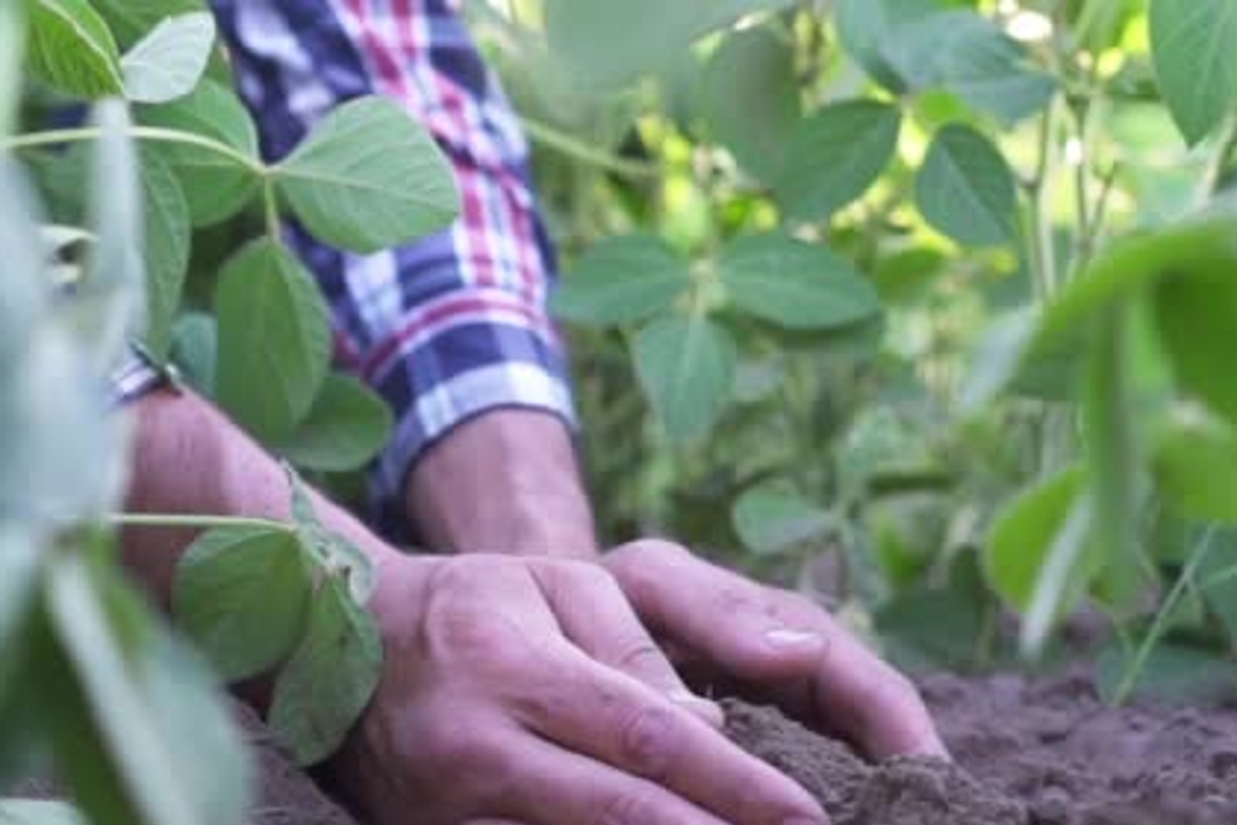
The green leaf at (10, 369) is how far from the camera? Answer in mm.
roughly 832 mm
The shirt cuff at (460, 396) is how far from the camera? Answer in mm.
roughly 1648 mm
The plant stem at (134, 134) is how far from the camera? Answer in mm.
roughly 1167 mm
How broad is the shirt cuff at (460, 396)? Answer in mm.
roughly 98 mm
